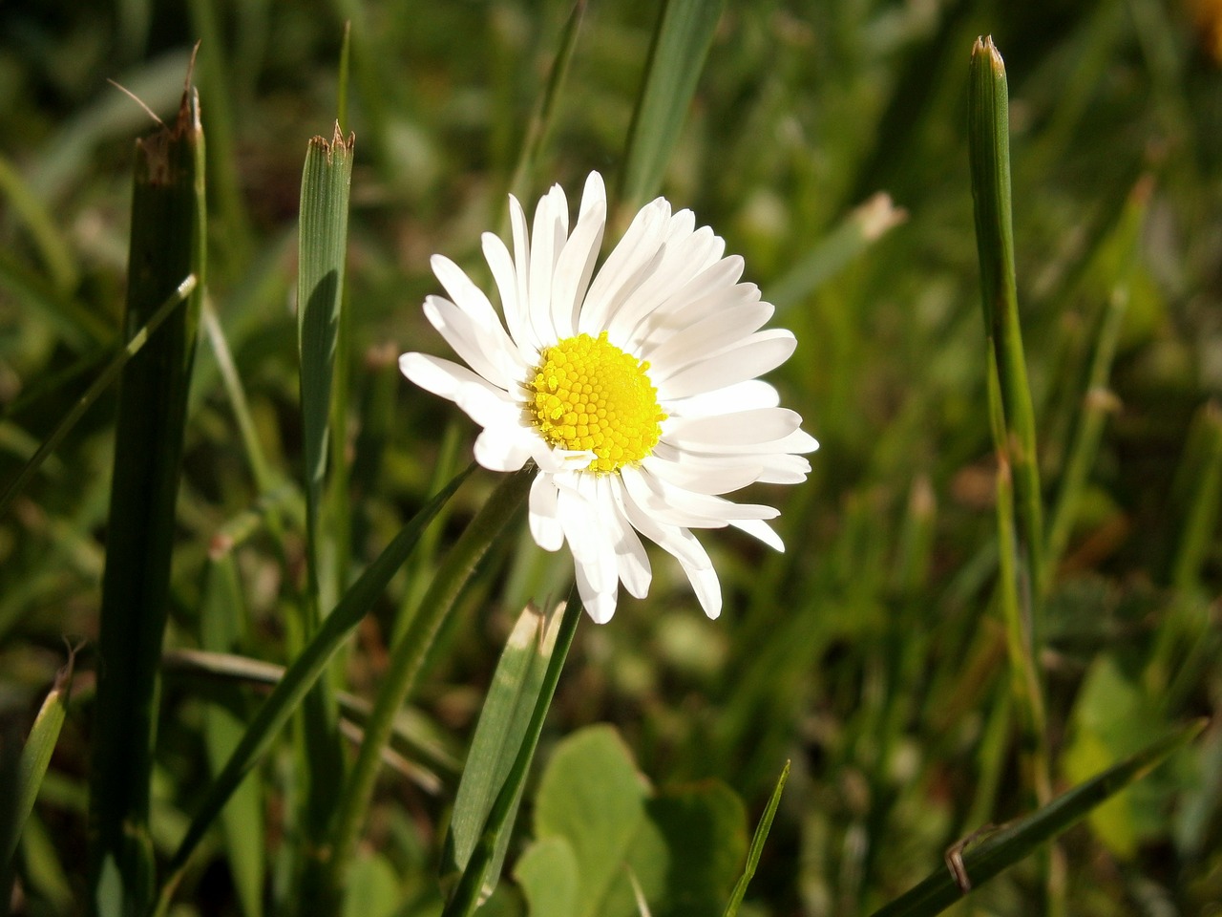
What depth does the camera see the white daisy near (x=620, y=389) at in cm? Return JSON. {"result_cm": 7.6}
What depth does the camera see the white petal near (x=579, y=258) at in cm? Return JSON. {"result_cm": 7.7}
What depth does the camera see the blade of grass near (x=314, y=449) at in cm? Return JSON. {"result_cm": 7.6}
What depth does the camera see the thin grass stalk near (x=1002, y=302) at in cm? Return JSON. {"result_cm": 8.1}
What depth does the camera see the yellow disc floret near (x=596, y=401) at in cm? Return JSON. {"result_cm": 7.6}
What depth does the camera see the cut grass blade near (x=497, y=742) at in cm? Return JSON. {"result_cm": 7.3}
